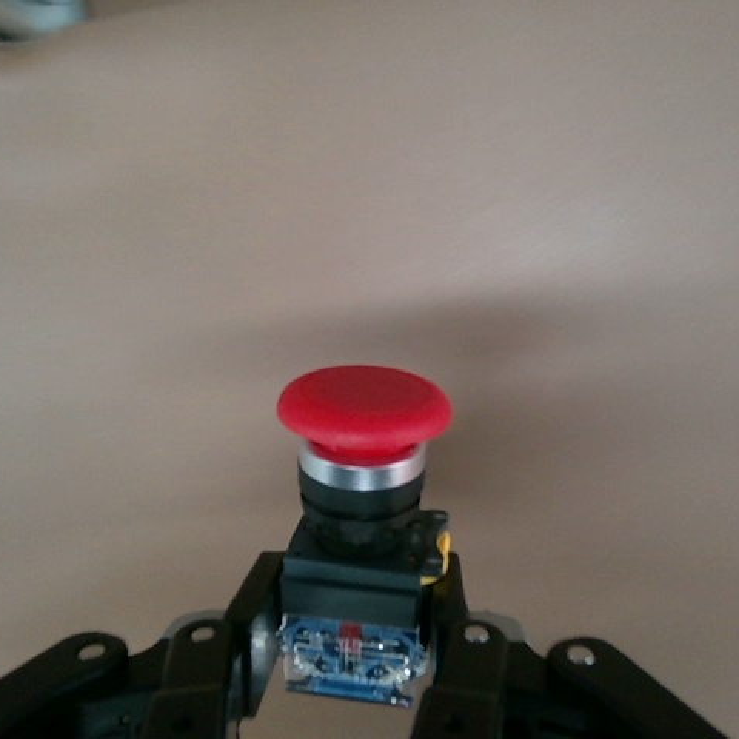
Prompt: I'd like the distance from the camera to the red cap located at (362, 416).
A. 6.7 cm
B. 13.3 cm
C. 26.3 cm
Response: B.

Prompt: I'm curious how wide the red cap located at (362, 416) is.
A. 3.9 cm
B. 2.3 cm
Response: A.

